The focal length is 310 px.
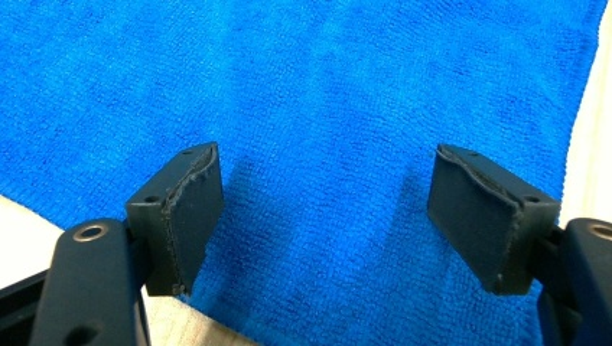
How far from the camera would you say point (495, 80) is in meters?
0.142

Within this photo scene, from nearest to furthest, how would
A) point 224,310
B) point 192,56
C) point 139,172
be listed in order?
point 224,310
point 139,172
point 192,56

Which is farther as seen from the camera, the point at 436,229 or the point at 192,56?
the point at 192,56

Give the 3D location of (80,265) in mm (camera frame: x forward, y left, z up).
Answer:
(59, 43, -18)

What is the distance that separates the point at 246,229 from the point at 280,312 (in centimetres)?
3.0

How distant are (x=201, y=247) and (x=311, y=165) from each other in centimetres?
5.6

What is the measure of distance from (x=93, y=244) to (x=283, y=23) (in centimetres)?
13.3

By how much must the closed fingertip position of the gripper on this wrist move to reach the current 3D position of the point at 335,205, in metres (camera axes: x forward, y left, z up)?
(0.010, -0.006, -0.017)

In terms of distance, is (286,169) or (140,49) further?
(140,49)

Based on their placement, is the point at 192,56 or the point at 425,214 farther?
the point at 192,56

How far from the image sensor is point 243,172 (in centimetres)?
12.6

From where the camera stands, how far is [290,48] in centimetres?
15.1

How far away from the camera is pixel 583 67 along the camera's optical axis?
142 millimetres

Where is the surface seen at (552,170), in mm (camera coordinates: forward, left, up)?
(123, -97, 1)

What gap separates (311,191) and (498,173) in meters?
0.063

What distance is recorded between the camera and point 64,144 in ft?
0.424

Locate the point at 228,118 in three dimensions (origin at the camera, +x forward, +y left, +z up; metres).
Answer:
(0.137, 0.034, 0.024)

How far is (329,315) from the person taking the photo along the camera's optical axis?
0.102 m

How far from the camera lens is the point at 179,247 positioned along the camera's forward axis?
74 mm

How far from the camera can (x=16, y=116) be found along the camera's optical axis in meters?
0.136

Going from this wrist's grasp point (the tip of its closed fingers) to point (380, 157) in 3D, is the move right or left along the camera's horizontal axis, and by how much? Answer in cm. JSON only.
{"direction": "right", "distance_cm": 2.5}

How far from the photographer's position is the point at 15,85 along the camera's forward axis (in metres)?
0.143

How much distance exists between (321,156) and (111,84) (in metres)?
0.103

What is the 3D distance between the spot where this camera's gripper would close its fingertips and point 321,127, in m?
0.031

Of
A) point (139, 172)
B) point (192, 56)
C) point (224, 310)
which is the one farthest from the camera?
point (192, 56)

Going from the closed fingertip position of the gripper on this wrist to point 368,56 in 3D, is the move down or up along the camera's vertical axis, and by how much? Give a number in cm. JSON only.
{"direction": "up", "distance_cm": 5.1}

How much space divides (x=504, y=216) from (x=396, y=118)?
0.232 feet
